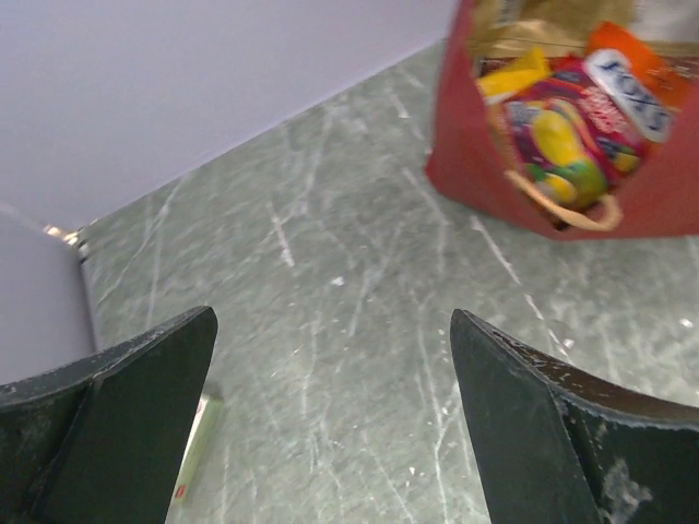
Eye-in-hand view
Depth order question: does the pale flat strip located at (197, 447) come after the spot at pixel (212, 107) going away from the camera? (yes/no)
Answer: no
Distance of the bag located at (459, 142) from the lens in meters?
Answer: about 0.351 m
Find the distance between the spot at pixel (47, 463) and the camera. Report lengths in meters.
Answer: about 0.068 m
